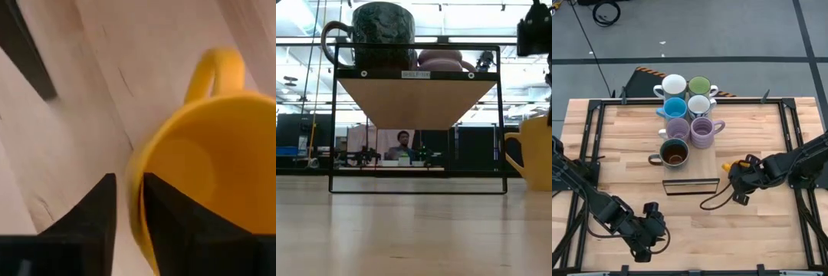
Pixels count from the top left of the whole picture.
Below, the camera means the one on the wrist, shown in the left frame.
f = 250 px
**Do we move right or left to line up with the orange mug at pixel 248,168?
(A) right (B) left**
(A) right

**I need the approach-axis distance from the fingertips to the orange mug at pixel 248,168.
(A) 0.9 inches (B) 0.6 inches (C) 1.4 inches**
(C) 1.4 inches

